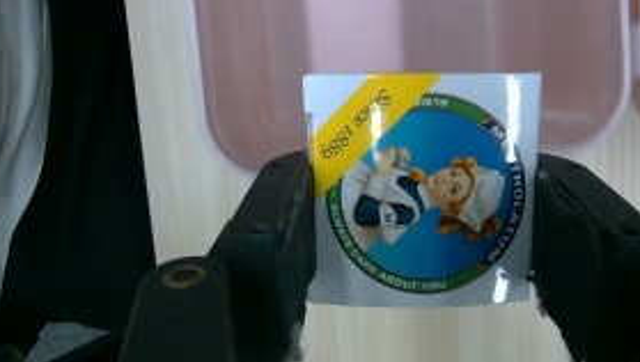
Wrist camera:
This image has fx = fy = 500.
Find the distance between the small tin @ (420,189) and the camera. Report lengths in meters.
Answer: roughly 0.090 m
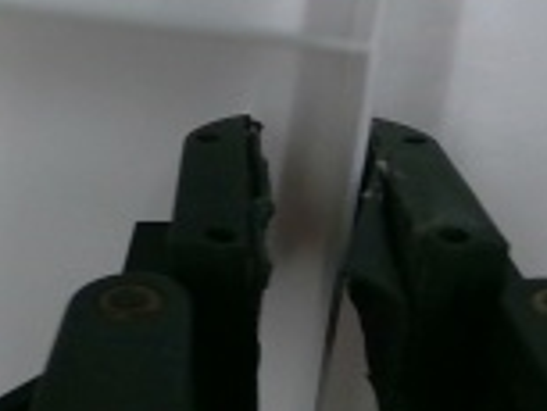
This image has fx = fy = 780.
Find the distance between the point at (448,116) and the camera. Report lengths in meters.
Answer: roughly 0.150 m
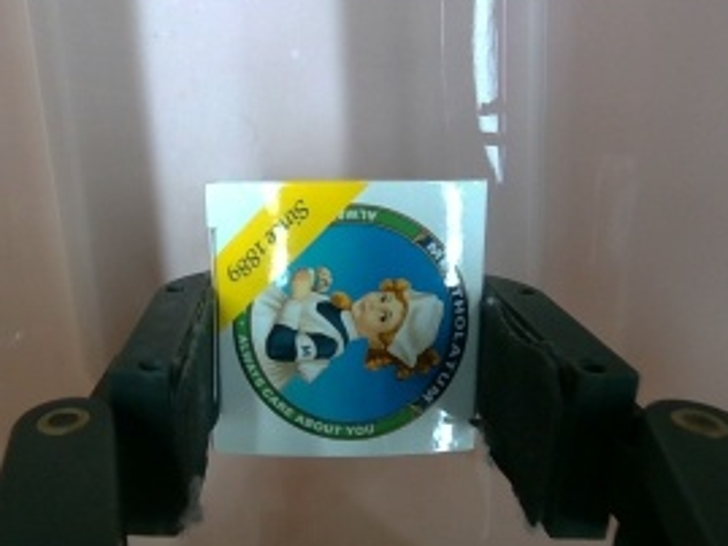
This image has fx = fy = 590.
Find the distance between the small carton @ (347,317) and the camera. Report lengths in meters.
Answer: roughly 0.093 m
